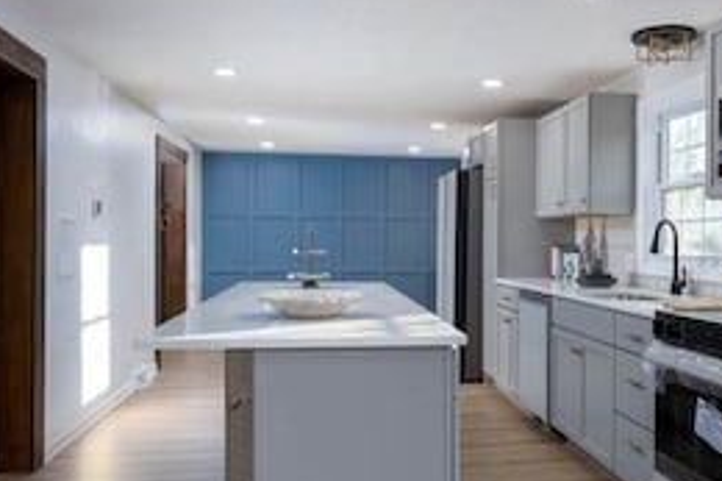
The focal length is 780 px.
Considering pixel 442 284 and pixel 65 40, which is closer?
pixel 65 40

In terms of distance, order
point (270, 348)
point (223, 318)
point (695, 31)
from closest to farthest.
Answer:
point (270, 348) < point (223, 318) < point (695, 31)

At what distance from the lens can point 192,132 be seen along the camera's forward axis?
8560 mm

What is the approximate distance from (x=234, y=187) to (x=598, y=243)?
5.93m

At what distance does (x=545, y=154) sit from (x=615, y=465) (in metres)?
2.73

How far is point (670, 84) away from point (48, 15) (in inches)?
130

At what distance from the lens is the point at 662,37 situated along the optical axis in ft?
12.2

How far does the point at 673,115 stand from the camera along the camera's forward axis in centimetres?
441

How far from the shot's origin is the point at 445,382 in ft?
7.96

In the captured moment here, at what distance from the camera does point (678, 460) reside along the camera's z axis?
2799 millimetres

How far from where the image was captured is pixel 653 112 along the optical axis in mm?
4596

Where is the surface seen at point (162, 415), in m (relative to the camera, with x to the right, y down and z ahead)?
(-1.33, 1.20, 5.59)

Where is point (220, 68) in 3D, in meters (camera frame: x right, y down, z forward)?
(-0.85, -1.09, 5.10)

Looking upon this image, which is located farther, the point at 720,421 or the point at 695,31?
the point at 695,31

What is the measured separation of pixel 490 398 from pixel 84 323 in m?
2.92

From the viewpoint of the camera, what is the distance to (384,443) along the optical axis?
240cm

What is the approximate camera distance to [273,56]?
473 cm

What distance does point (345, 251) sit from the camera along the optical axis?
1033cm

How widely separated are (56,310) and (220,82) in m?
1.95

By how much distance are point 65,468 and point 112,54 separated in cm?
235

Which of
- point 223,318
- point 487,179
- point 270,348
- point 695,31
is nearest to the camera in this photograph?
point 270,348

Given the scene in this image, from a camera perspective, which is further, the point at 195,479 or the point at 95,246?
the point at 95,246

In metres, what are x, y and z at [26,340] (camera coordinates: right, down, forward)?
(-1.64, 0.50, 4.16)
